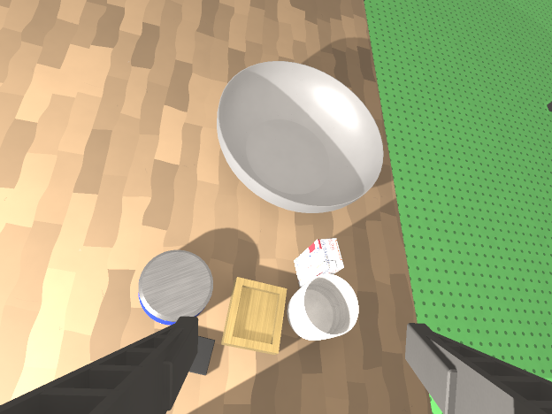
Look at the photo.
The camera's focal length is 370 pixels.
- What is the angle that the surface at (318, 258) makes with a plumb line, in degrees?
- approx. 2 deg
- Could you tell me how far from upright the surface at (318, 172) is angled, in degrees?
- approx. 90 deg
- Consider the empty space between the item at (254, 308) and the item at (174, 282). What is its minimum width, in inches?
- approx. 1 inch
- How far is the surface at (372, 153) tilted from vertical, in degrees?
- approx. 15 deg
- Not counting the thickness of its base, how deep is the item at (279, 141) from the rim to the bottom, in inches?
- approx. 3 inches
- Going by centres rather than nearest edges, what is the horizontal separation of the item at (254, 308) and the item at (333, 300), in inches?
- approx. 3 inches
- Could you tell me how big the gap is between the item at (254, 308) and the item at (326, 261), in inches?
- approx. 1 inch
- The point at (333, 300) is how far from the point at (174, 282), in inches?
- approx. 8 inches
